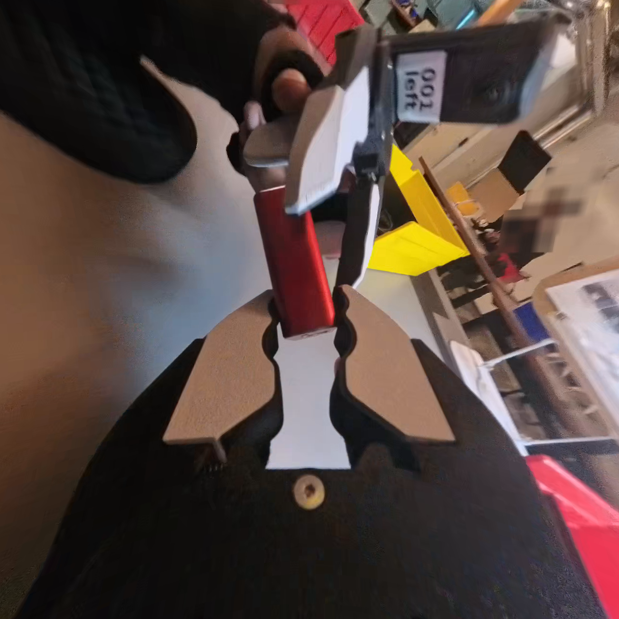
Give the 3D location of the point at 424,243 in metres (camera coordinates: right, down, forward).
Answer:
(0.158, -0.091, 0.357)

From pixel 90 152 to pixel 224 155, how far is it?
0.451ft

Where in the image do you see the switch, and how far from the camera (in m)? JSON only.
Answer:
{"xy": [294, 268], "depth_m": 0.104}

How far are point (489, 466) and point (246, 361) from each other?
6.8cm

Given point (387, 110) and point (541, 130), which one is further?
point (541, 130)

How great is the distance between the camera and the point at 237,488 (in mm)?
50

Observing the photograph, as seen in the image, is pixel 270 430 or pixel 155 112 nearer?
pixel 270 430

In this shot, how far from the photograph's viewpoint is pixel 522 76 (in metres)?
0.137

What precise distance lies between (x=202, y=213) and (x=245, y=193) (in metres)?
0.070

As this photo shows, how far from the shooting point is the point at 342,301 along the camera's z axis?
0.383ft

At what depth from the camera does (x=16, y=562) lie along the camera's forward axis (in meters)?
0.090

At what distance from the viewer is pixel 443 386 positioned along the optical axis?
76 mm

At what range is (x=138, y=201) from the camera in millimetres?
183

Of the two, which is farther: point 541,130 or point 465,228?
point 541,130

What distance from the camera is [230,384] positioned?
0.076 meters

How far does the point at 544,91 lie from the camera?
3748mm

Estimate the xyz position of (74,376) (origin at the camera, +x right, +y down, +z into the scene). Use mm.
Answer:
(-109, 31, 121)

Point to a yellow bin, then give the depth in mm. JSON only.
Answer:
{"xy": [415, 248], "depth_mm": 364}

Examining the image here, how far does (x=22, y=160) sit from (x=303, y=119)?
6.40 inches
